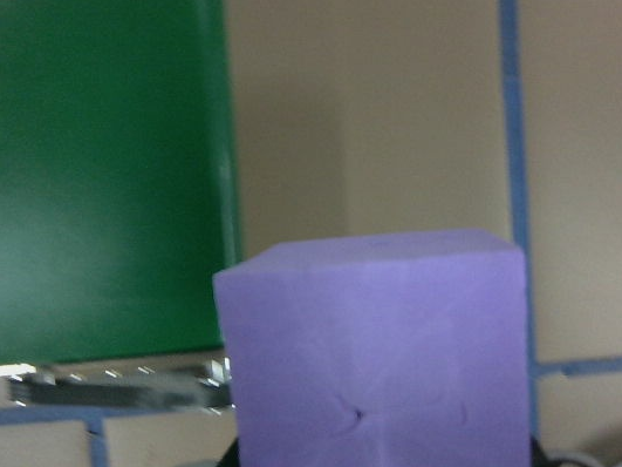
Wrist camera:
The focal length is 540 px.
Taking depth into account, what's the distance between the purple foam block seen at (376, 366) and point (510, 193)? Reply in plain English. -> roughly 212 millimetres
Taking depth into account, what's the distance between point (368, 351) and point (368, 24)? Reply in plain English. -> roughly 218 millimetres
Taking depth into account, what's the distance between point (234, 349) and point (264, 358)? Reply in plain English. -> roughly 6 millimetres
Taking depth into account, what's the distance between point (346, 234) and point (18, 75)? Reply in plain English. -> roughly 167 millimetres
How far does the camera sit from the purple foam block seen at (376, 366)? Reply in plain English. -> Its depth is about 109 millimetres.
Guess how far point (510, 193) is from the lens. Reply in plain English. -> Depth: 291 millimetres.
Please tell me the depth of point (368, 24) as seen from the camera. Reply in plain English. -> It's roughly 280 millimetres from the lens.
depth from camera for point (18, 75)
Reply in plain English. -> The depth is 224 millimetres.
